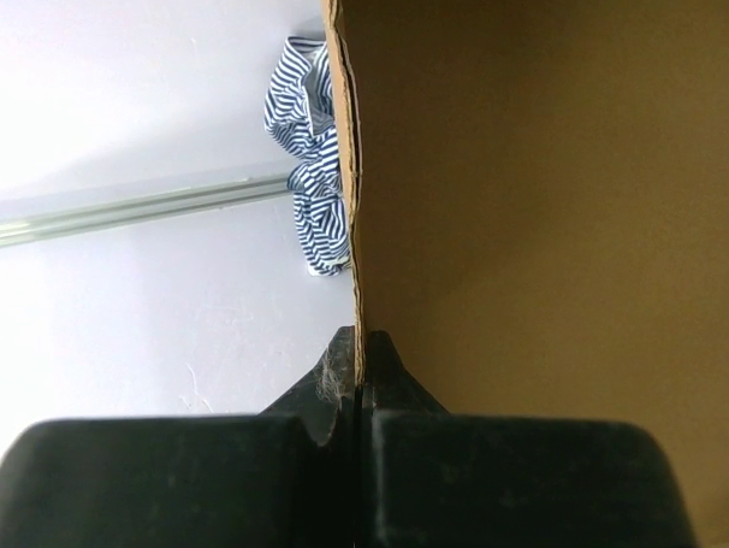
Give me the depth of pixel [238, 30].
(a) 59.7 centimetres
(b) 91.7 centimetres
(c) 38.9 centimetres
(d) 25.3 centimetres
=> (a)
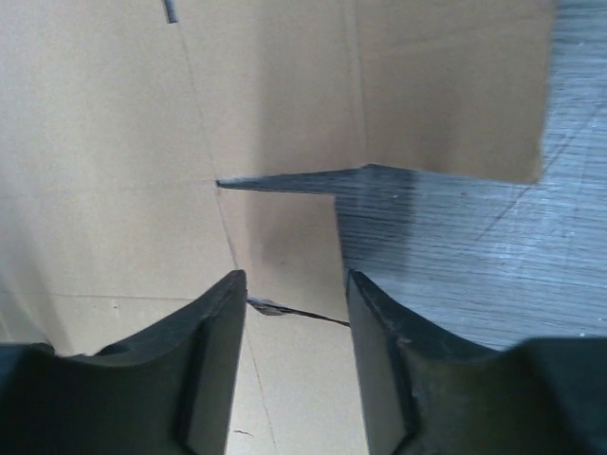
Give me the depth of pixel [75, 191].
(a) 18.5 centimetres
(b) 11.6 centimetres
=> (a)
